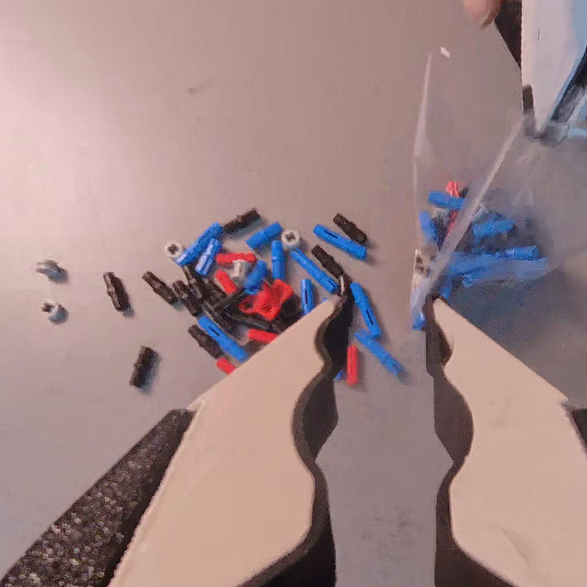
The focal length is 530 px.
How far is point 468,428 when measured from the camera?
0.089 metres

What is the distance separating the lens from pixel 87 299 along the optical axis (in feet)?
0.786

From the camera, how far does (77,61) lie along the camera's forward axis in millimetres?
279

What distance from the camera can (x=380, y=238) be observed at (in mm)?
230

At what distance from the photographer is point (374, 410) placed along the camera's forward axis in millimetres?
206

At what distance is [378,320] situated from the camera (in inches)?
8.58

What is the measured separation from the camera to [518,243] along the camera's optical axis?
195mm

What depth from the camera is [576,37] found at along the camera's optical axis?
0.151 meters

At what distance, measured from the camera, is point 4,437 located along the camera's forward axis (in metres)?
0.224

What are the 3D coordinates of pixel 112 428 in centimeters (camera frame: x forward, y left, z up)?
(21.9, 6.6, -5.5)
